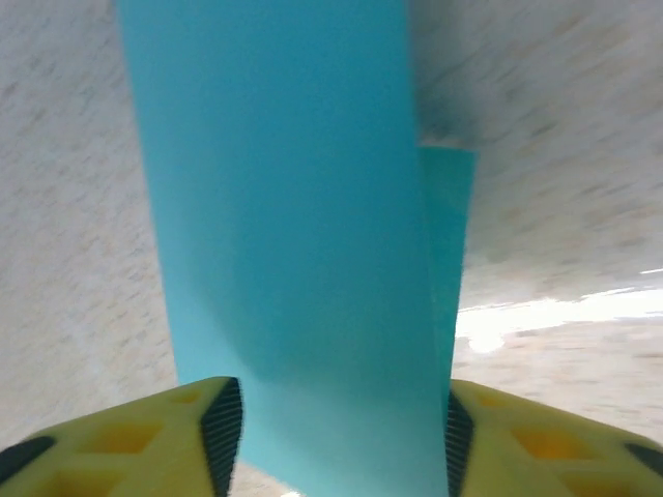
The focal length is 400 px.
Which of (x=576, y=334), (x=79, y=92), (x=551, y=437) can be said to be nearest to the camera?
(x=551, y=437)

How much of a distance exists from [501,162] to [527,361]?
6.3cm

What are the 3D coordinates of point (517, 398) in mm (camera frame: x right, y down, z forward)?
(36, 29, 77)

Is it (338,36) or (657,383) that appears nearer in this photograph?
(338,36)

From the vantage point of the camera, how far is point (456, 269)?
106mm

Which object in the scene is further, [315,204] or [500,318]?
[500,318]

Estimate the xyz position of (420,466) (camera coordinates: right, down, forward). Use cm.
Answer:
(2.1, 5.2, 9.5)

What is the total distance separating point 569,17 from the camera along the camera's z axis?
8.9 cm

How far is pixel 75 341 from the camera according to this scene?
0.241m

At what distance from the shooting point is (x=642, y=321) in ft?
0.349

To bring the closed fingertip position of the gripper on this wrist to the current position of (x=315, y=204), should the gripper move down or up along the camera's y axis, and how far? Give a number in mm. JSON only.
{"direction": "up", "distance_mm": 45}

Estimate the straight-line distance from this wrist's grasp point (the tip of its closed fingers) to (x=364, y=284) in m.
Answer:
0.027

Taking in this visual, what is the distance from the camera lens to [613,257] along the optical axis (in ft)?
0.339

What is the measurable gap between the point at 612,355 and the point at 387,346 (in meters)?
0.069

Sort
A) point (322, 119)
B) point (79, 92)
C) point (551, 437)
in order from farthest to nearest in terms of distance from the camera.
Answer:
point (79, 92) → point (322, 119) → point (551, 437)

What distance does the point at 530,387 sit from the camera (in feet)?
0.417

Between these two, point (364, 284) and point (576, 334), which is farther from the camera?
point (576, 334)

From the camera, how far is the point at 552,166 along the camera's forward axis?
101 millimetres

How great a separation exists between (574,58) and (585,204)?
0.115ft

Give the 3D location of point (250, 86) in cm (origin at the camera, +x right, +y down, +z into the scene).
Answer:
(-2.1, -4.1, 10.2)

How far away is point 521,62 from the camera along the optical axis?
0.096 metres

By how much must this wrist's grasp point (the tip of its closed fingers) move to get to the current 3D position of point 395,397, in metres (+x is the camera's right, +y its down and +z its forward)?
(0.014, 0.001, 0.003)

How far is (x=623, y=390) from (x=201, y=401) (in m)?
0.117

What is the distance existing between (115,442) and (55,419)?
1.001 ft

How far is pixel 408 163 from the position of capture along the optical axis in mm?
88

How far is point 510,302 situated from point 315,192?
0.068 metres

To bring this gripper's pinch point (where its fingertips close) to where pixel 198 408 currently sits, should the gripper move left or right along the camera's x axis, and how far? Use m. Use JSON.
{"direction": "left", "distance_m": 0.025}
